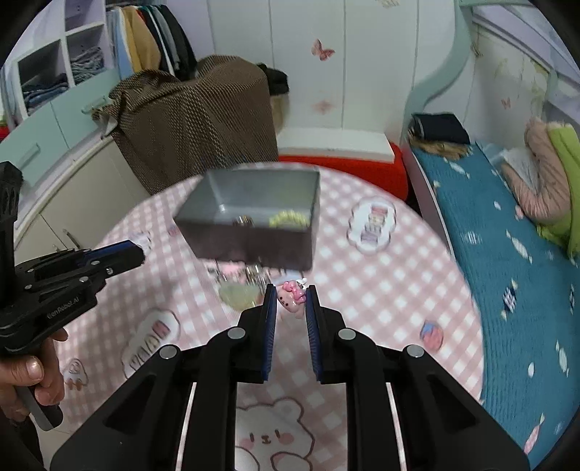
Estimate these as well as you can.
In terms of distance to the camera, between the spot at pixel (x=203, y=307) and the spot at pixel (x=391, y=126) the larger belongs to the spot at pixel (x=391, y=126).
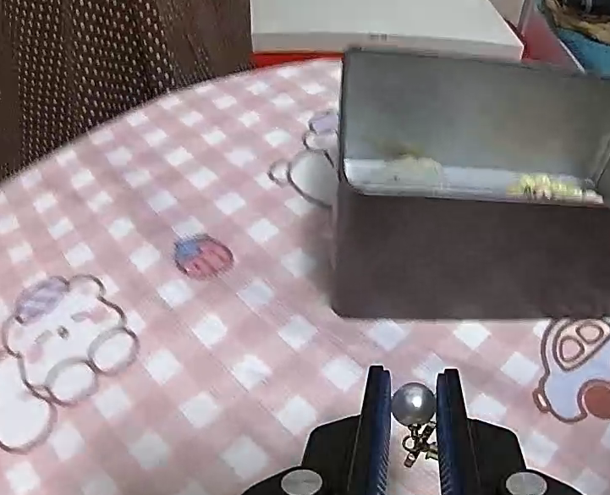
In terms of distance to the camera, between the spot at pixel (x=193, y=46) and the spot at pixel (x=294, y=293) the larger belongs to the spot at pixel (x=193, y=46).
